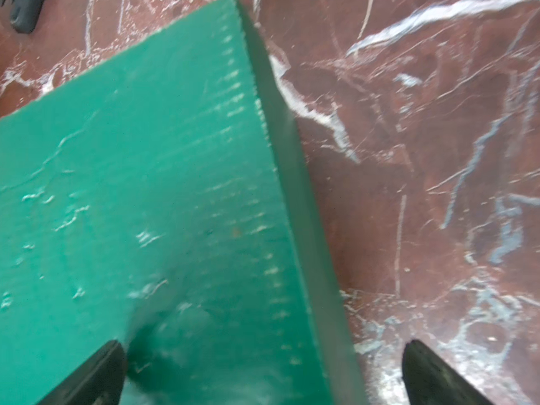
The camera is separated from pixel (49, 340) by 10.9 centimetres.
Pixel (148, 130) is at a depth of 10.2 centimetres.
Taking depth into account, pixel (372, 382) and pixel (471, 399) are 13.0 centimetres apart.
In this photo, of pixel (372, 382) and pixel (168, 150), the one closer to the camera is pixel (168, 150).
